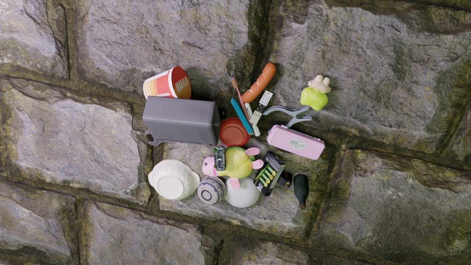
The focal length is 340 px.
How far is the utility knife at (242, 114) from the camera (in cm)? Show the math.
Edge pixels: (231, 98), (252, 135)
Physical size across the line of sight ≈ 15.0 cm
Apparent size = √((252 - 231)² + (135 - 98)²) = 43 px
Distance = focal length · physical size / apparent size = 340 · 15.0 / 43 = 118.6 cm
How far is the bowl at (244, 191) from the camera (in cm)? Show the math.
Edge pixels: (226, 193), (260, 193)
Physical size across the line of sight ≈ 13.2 cm
Apparent size = 260 - 226 = 34 px
Distance = focal length · physical size / apparent size = 340 · 13.2 / 34 = 132.0 cm
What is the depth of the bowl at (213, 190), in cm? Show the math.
Edge pixels: (197, 190), (226, 190)
Physical size across the line of sight ≈ 11.5 cm
Apparent size = 226 - 197 = 29 px
Distance = focal length · physical size / apparent size = 340 · 11.5 / 29 = 134.8 cm
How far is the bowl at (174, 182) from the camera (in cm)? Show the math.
Edge pixels: (156, 164), (190, 195)
Physical size across the line of sight ≈ 18.1 cm
Apparent size = √((190 - 156)² + (195 - 164)²) = 46 px
Distance = focal length · physical size / apparent size = 340 · 18.1 / 46 = 133.8 cm
